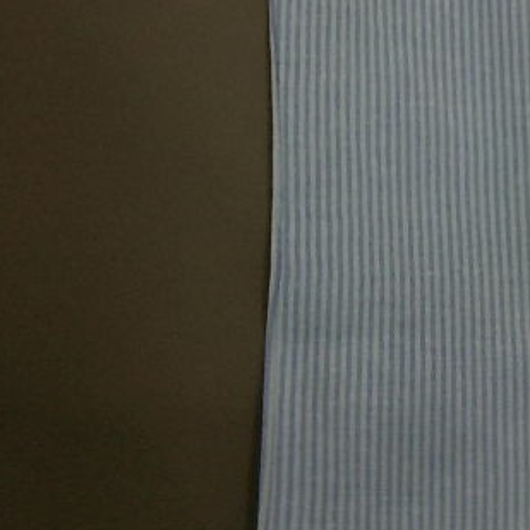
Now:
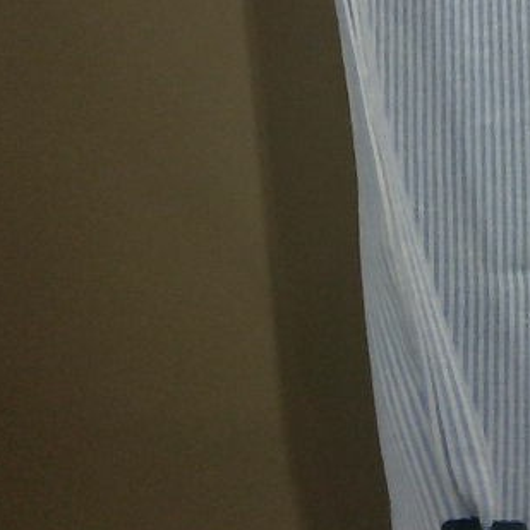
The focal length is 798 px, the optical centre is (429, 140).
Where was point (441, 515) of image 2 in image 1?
out of view
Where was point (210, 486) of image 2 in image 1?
out of view
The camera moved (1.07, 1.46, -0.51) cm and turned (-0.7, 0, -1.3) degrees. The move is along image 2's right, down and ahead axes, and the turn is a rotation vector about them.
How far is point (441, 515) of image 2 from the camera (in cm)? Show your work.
In image 1: out of view, so can't triangulate
Depth by eye: about 16.1 cm
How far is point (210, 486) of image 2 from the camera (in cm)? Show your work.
In image 1: out of view, so can't triangulate
Depth by eye: about 18.5 cm
